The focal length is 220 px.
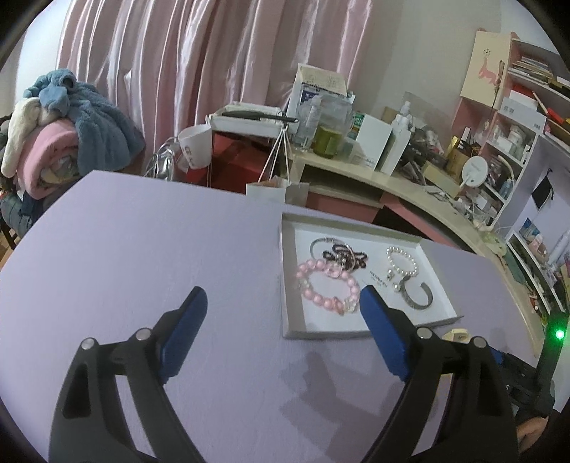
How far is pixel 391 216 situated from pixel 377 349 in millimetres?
699

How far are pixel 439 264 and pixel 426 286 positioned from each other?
124 millimetres

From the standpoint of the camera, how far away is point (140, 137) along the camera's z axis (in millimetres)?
832

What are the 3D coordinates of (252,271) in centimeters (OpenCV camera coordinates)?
(-4.1, 4.9, 27.2)

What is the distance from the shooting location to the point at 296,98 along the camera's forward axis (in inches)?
26.17

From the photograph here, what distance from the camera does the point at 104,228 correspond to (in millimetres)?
252

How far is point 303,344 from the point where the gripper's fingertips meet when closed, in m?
0.119

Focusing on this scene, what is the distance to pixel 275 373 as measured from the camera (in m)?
0.182

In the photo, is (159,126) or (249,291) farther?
(159,126)

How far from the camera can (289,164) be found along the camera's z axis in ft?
2.178

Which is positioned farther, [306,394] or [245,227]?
[245,227]

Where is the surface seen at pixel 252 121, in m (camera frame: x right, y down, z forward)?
(-0.087, -0.303, 0.536)

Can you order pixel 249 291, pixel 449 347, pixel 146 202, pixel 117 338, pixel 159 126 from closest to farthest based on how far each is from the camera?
1. pixel 449 347
2. pixel 117 338
3. pixel 249 291
4. pixel 146 202
5. pixel 159 126

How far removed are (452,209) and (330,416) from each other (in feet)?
3.147

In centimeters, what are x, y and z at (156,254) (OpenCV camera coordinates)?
(-16.7, 2.9, 25.1)

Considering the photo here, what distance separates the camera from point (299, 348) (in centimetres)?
20.8

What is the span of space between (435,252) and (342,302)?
32.1cm

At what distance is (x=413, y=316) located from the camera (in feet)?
0.873

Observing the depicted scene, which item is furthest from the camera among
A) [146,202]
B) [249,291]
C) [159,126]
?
[159,126]

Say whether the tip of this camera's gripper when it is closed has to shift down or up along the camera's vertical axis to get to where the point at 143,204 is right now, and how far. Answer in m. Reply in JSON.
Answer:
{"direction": "up", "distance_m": 0.083}

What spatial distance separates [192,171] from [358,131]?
0.583m

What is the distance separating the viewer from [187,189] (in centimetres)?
37.3

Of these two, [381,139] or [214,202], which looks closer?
[214,202]

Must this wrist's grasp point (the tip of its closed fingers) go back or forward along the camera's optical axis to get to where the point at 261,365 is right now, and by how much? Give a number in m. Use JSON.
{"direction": "forward", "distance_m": 0.055}

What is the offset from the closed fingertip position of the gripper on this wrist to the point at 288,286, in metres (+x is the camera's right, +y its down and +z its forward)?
(0.005, 0.031, 0.132)

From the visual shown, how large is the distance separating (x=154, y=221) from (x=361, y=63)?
0.971 meters

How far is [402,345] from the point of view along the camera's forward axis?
66 millimetres
